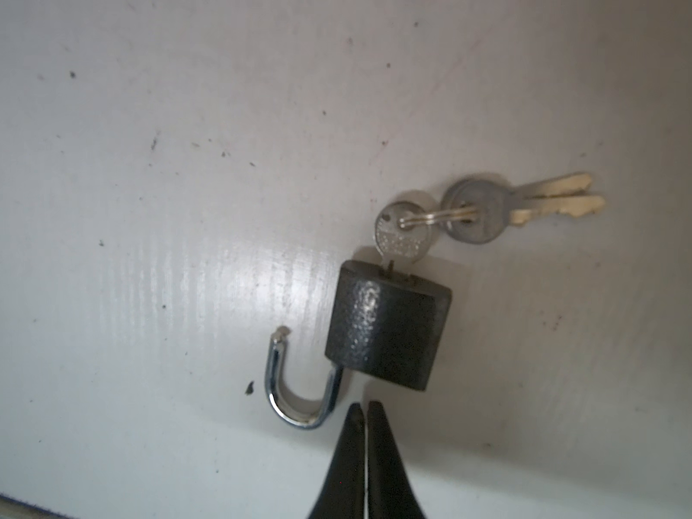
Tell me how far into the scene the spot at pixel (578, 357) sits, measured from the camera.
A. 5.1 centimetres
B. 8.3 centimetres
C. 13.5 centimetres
B.
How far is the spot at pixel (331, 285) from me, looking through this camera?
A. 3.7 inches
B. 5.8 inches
A.
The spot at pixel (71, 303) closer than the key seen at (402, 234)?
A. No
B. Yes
A.
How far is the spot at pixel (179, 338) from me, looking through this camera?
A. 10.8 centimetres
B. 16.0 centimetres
A.
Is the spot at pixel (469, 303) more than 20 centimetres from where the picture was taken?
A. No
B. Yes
A.
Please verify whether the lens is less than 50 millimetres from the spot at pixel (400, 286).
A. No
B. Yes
A.
